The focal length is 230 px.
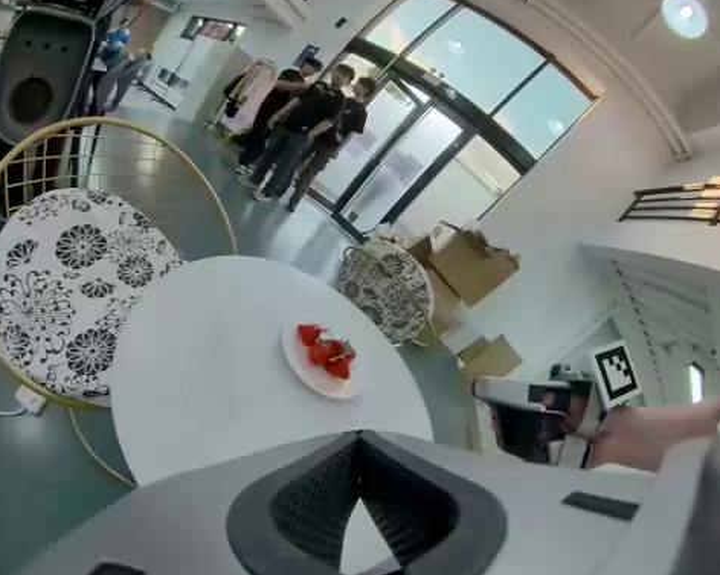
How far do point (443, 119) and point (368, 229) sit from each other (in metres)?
2.084

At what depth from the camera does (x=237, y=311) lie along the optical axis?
0.289m

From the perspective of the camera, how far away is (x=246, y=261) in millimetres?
381

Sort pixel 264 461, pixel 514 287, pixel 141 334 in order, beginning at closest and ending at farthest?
pixel 264 461, pixel 141 334, pixel 514 287

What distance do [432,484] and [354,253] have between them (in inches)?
32.21

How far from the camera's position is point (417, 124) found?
3213 millimetres

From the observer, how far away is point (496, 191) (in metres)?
3.158

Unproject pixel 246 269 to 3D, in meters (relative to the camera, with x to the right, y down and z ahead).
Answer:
(-0.191, -0.034, 0.368)

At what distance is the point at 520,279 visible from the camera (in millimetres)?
2949

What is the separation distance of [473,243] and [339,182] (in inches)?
92.10

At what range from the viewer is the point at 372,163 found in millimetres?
3515

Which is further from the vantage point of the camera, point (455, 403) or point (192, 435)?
point (455, 403)

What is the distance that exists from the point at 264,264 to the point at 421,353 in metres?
2.484

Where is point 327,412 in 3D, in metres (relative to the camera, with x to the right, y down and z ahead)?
(-0.041, 0.158, 0.263)

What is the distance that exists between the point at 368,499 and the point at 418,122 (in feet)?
13.736

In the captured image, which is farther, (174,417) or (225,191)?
(225,191)

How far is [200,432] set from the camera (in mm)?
152

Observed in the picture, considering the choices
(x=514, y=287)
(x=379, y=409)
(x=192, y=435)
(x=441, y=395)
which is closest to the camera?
(x=192, y=435)

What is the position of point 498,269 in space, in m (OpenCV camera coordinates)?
(1.640, -0.252, 2.552)

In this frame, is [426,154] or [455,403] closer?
[455,403]

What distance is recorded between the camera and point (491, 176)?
3127 millimetres

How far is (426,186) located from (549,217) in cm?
182.4

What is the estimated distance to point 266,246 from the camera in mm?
2045
